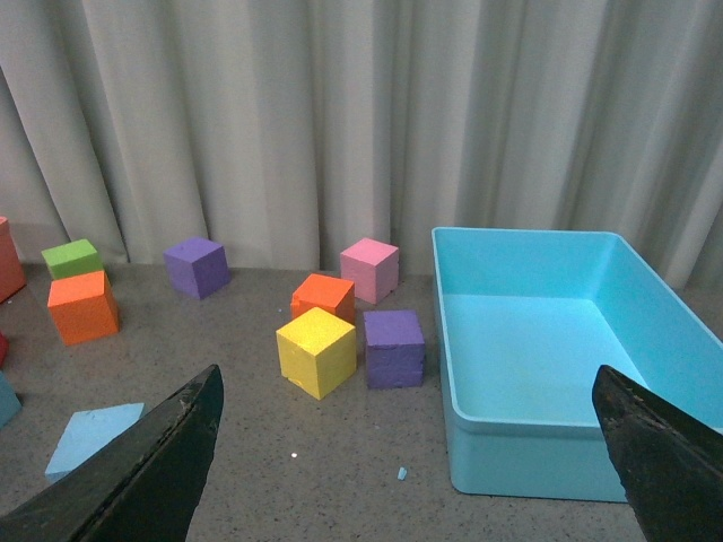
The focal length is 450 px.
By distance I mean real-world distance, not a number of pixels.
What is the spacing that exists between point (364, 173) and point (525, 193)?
241 millimetres

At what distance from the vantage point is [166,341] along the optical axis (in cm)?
55.3

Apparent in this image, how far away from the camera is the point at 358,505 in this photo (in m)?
0.367

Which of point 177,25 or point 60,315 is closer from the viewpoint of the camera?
point 60,315

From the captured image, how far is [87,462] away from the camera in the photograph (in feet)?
0.227

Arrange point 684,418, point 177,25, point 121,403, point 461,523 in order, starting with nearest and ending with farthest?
point 684,418
point 461,523
point 121,403
point 177,25

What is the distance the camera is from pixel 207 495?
1.232 ft

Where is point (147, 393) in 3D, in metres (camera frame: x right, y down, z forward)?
(-0.230, 0.125, 0.479)

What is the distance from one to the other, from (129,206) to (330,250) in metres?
0.317

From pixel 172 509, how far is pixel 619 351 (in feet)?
1.841

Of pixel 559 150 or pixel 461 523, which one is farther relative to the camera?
pixel 559 150

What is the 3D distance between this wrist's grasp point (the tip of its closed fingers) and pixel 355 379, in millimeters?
402

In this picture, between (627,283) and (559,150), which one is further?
(559,150)

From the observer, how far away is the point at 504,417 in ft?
1.455

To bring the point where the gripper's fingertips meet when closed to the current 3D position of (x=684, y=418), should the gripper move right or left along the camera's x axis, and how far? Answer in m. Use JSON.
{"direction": "right", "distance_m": 0.050}

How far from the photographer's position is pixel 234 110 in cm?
60.6

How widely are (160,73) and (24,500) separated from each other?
1.615ft

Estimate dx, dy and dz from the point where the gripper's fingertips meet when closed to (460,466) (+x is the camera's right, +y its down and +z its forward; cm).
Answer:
(7.0, 12.8, 25.4)

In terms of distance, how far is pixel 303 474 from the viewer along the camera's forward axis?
0.392 metres

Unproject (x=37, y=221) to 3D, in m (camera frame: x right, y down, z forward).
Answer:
(-0.509, -0.086, 0.699)

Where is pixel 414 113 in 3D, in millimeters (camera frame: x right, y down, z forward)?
(73, -228, 628)

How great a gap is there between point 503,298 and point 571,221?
178mm

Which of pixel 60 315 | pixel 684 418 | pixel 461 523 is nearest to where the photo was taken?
pixel 684 418

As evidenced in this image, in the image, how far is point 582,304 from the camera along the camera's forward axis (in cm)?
61.3

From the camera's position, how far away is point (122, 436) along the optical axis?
0.075 meters

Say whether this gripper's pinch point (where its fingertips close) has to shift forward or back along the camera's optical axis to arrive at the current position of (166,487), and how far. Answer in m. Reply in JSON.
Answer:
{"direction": "back", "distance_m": 0.024}

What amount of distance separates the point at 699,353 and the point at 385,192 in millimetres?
419
